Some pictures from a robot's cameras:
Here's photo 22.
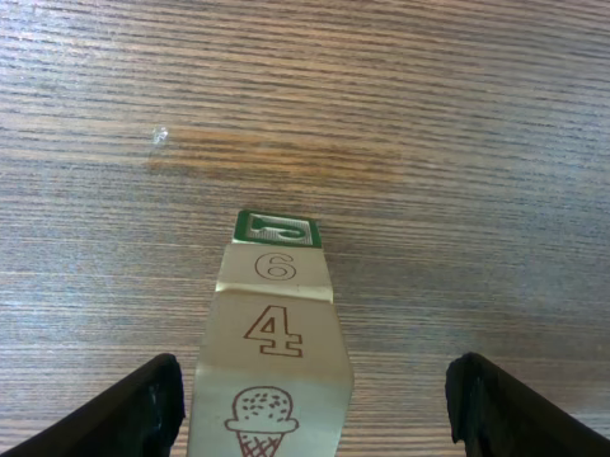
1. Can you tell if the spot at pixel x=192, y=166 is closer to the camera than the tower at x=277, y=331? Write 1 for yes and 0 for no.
0
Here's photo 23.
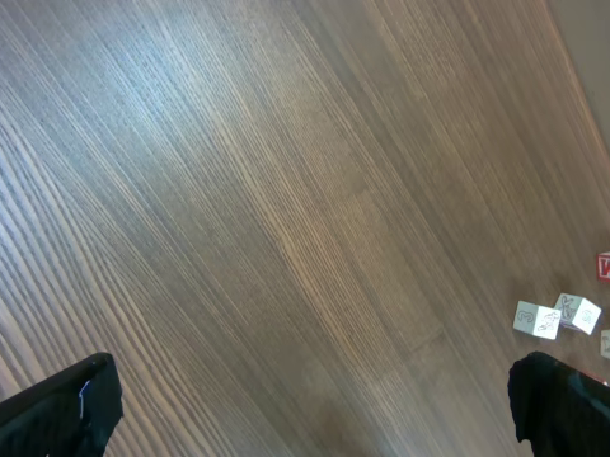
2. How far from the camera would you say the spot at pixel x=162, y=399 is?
33.9 cm
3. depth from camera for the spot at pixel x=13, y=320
31.3 cm
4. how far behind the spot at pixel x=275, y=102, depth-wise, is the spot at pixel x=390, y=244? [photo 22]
2.2 cm
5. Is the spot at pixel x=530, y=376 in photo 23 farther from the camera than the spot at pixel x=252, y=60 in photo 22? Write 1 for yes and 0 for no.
0
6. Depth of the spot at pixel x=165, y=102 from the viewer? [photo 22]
14.4 cm
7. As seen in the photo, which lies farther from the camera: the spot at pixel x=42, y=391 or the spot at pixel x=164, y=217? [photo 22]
The spot at pixel x=42, y=391
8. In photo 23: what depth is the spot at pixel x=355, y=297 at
38.0 cm
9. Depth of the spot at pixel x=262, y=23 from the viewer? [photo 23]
35.7 cm
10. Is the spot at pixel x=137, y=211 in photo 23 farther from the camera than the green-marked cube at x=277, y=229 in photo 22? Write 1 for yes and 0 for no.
1
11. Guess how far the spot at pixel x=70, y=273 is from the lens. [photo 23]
32.1 cm
